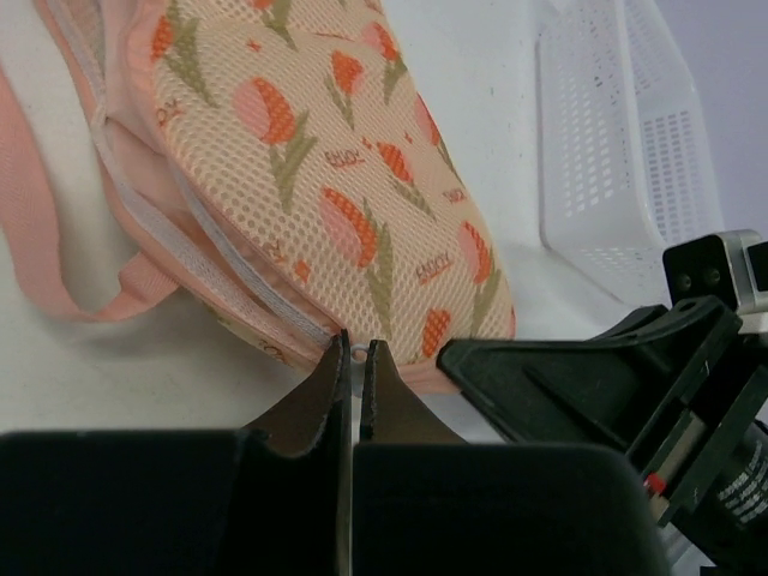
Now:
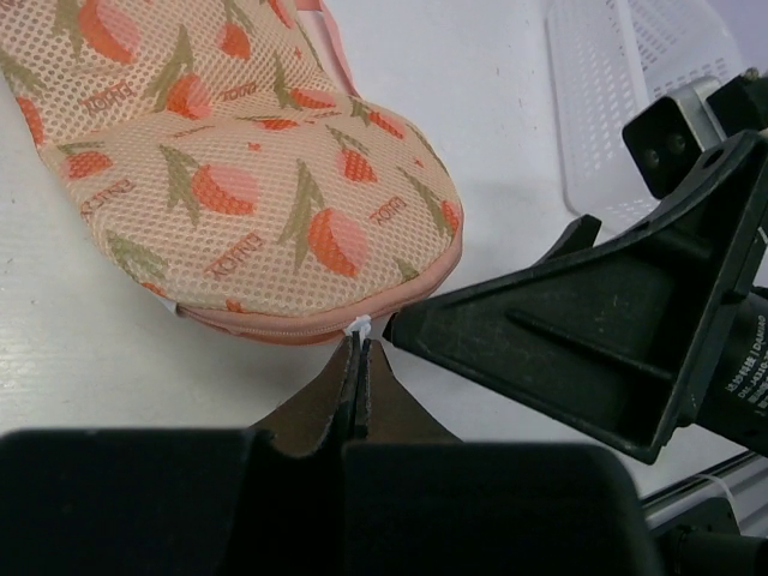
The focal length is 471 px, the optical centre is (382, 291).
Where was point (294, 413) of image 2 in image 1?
on the gripper
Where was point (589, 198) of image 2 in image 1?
[567, 238]
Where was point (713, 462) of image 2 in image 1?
hidden
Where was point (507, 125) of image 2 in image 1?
[495, 150]
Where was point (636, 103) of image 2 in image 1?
[629, 155]
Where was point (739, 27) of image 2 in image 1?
[704, 84]
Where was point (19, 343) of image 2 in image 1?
out of view
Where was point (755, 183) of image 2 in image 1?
moved
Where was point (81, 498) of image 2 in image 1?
on the gripper
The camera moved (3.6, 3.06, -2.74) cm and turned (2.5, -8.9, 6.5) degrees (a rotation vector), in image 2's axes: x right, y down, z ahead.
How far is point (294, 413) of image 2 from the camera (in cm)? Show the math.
Match in image 1: it moves with the camera, so can't triangulate
Depth ~ 8.6 cm
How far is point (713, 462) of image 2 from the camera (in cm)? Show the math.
Match in image 1: hidden, so can't triangulate
Depth ~ 45.4 cm
